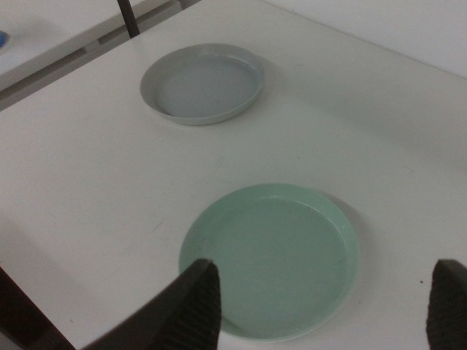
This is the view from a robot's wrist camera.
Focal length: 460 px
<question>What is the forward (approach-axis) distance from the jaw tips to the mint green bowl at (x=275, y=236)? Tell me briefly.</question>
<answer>About 352 mm.</answer>
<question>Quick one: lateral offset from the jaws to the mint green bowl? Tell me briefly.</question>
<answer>Looks like 37 mm to the left.</answer>
